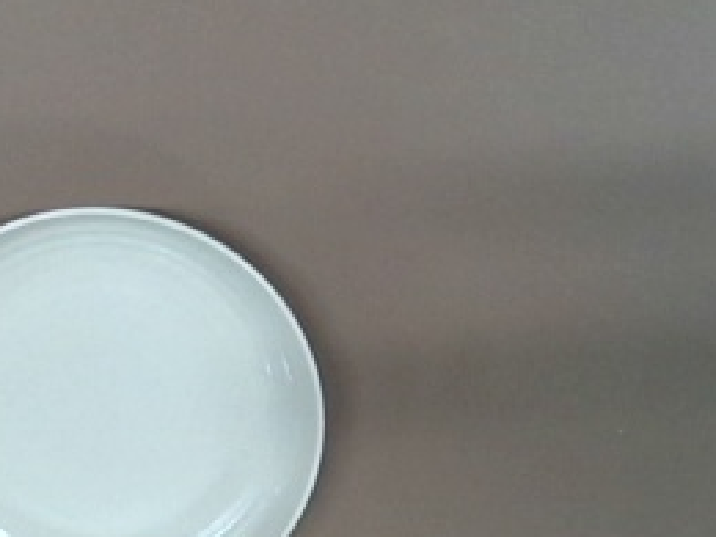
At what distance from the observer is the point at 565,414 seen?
51.6 centimetres

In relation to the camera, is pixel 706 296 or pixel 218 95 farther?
pixel 706 296

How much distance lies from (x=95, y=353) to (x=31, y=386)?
0.109ft

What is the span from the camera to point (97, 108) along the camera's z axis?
0.45 meters

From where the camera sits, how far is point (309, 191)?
0.47m

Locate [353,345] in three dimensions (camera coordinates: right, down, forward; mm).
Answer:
(-3, 35, 493)

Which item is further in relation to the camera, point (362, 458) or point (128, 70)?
point (362, 458)

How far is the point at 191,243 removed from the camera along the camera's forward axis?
454 mm

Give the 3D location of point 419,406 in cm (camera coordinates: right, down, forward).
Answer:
(2.7, 6.3, 50.4)

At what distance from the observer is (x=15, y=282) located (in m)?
0.45

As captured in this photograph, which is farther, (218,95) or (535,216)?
(535,216)

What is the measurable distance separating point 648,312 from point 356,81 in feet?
0.56

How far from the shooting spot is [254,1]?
450 millimetres

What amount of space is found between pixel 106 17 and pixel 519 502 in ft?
0.96

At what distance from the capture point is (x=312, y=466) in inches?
18.92

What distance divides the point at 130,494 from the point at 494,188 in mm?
216

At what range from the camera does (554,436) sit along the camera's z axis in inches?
20.40

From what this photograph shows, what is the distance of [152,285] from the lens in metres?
0.47

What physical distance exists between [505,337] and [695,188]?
0.10 m

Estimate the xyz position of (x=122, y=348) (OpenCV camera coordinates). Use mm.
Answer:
(-106, 36, 472)

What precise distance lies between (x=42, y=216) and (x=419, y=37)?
0.18m
